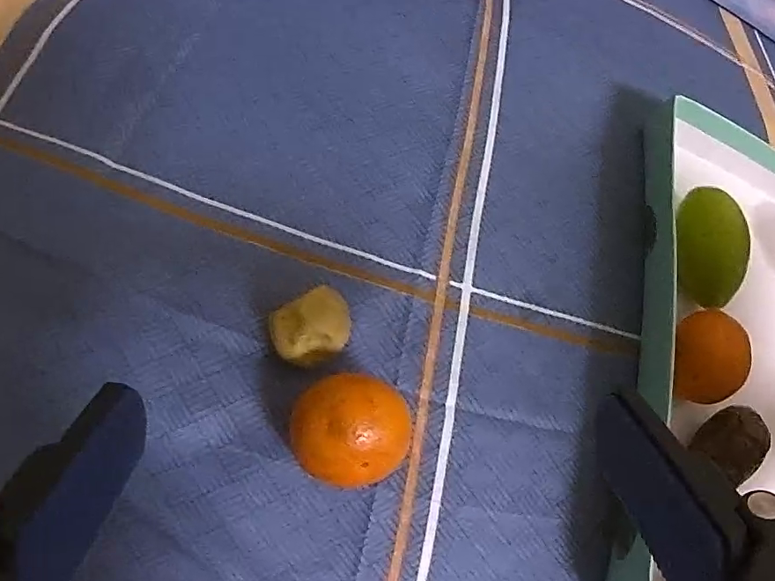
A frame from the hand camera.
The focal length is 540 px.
The bitten yellowish fruit width?
Answer:
26 millimeters
Locate an orange and estimate the distance from the camera (millimeters).
Answer:
[350, 429], 138 millimeters
Locate a teal-rimmed tray and estimate the distance from the camera (millimeters).
Answer:
[653, 225], 213 millimeters
At which pixel can you see the blue tablecloth, and how far away, in millimeters?
Answer:
[195, 67], 210 millimeters
